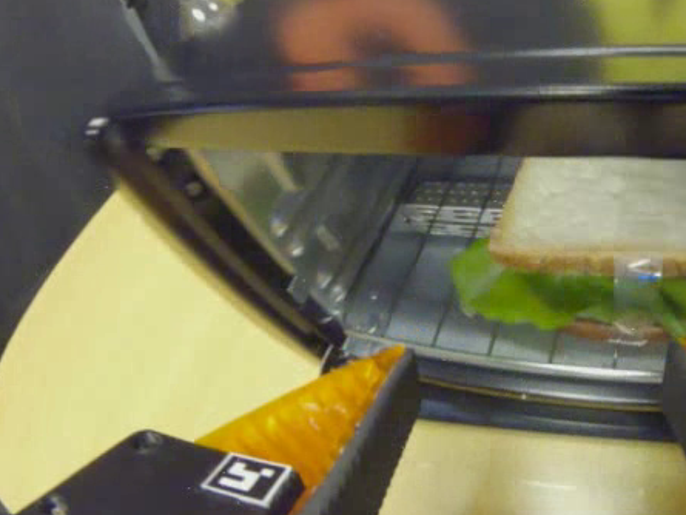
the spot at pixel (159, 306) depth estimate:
41.2 cm.
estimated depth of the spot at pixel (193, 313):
38.3 cm.
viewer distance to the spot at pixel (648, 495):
17.1 cm.
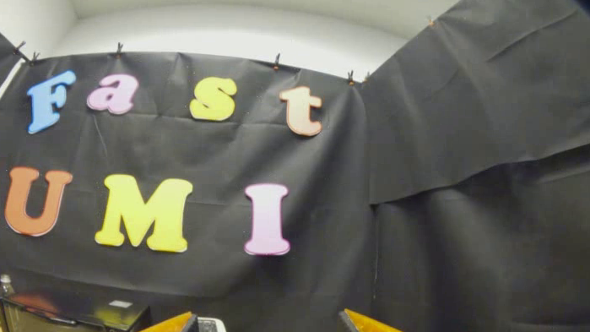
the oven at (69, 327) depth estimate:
32.5 cm.
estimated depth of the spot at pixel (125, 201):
84.9 cm.
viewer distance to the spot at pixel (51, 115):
79.2 cm.
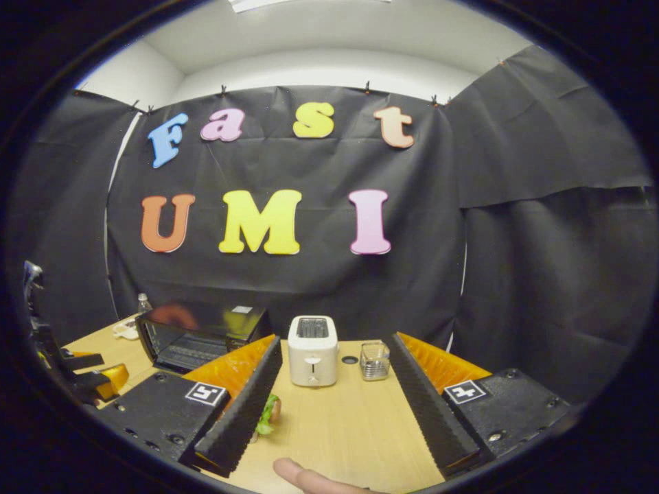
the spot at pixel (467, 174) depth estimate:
83.6 cm.
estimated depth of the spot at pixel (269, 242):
89.0 cm.
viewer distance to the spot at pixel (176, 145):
79.5 cm.
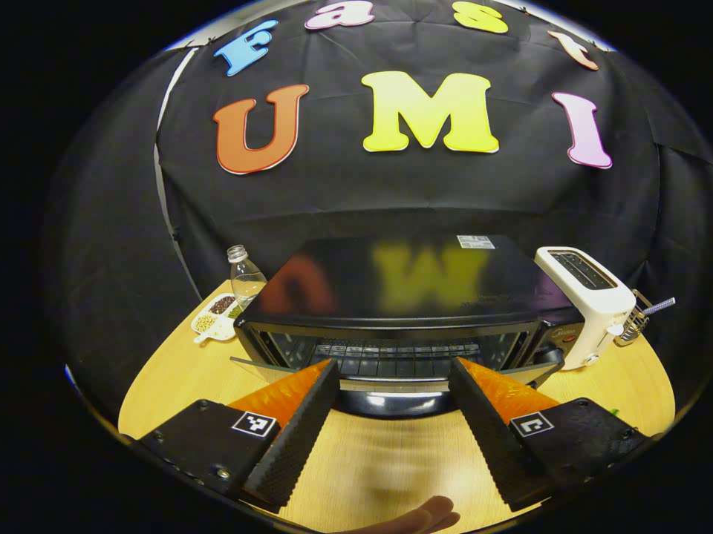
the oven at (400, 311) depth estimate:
18.1 cm.
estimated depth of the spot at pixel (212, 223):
65.8 cm.
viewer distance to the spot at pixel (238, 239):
67.1 cm.
